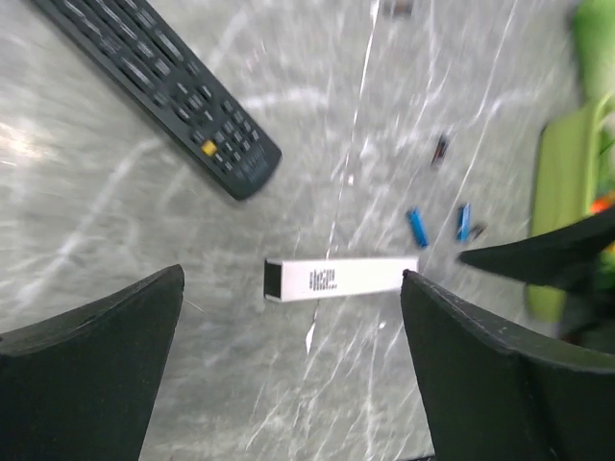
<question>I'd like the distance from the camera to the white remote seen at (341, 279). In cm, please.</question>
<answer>29.5 cm</answer>
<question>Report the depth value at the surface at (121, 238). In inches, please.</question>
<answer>8.7 in</answer>
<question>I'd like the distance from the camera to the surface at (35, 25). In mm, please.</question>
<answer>194 mm</answer>
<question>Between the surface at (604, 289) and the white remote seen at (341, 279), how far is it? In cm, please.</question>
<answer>17.2 cm</answer>
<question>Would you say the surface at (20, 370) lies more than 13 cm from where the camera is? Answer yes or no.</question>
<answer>no</answer>
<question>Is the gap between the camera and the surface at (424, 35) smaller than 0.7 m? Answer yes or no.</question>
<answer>yes</answer>
